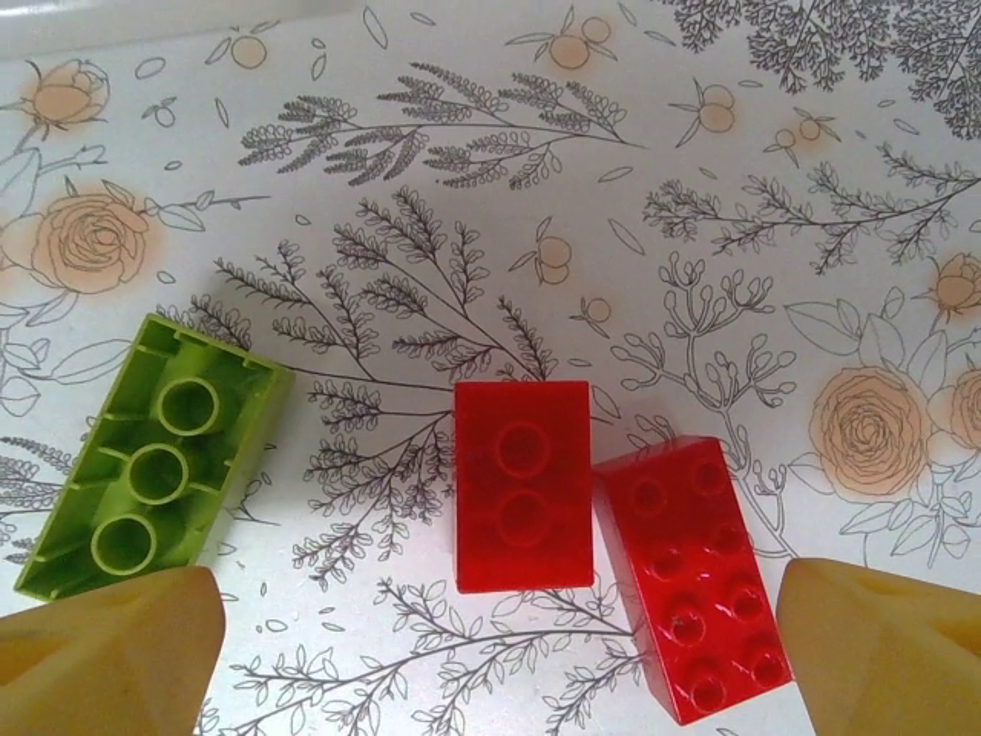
Relative to the jaws, the side-to-side position of the green lego at [155, 451] is 76 mm to the left.
The approach-axis offset between the TCP and the green lego at [155, 451] is 43 mm.
